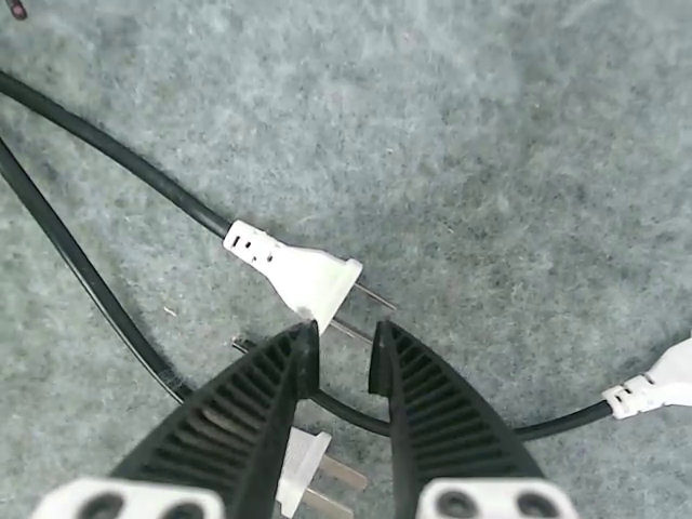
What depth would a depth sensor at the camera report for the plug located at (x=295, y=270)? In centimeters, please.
About 14.2 centimetres from the camera.
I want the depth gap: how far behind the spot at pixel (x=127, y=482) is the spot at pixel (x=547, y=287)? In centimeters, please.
About 8.2 centimetres further away.
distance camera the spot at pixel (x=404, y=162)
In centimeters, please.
Depth: 15.1 centimetres.
